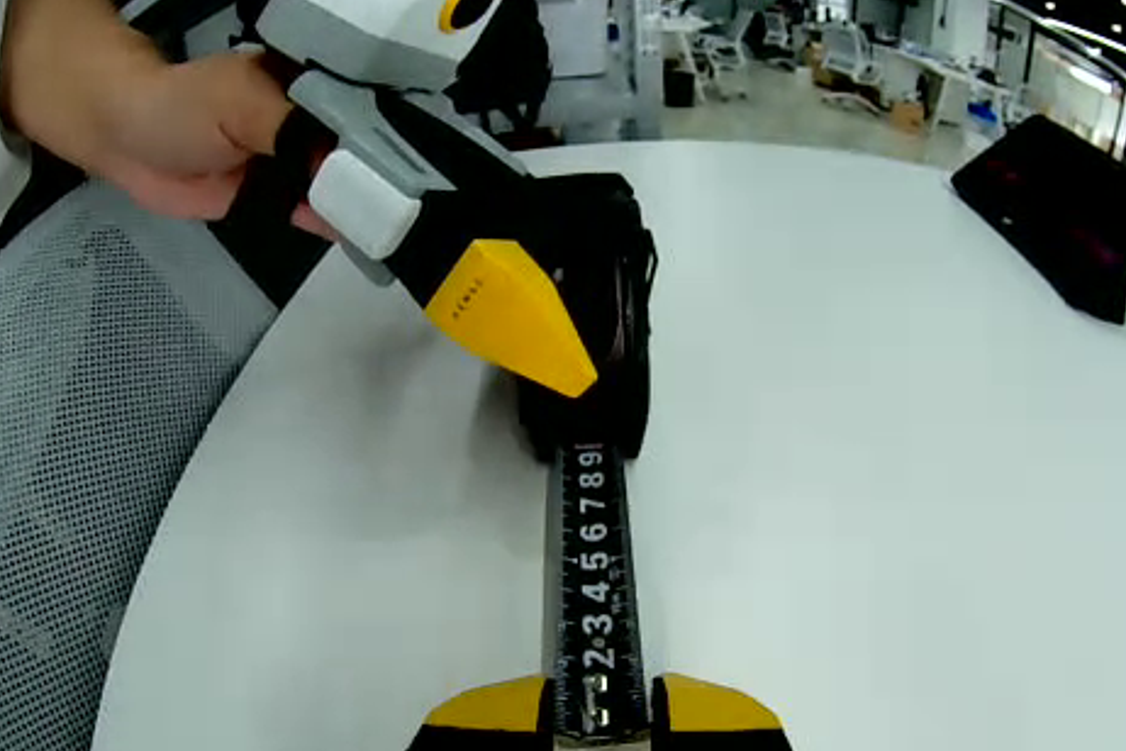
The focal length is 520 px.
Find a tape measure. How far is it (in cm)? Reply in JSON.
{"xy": [600, 676], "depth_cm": 11.0}
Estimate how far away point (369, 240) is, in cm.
12.6
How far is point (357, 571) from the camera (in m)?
0.159
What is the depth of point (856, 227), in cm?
32.1
